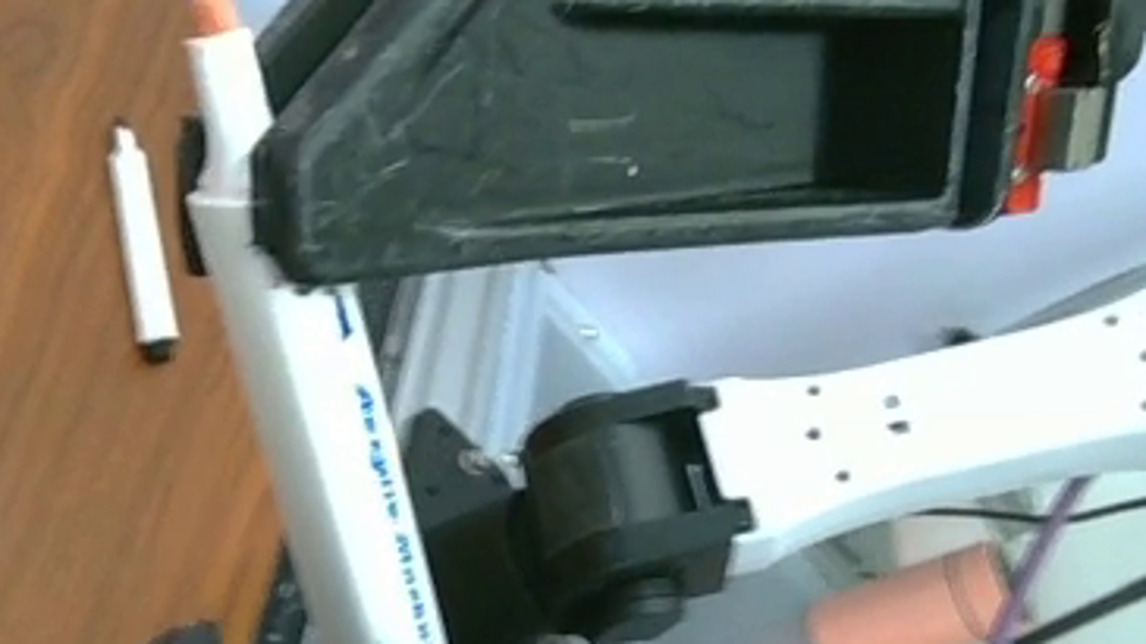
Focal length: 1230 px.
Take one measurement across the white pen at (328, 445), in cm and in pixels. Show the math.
Real size ≈ 1.3 cm
Endpoints: (271, 462), (395, 426)
Size in the image = √((395 − 271)² + (462 − 426)²) = 129 px
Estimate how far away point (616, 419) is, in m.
0.45
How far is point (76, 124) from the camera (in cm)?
49.0
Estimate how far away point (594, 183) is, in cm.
12.0
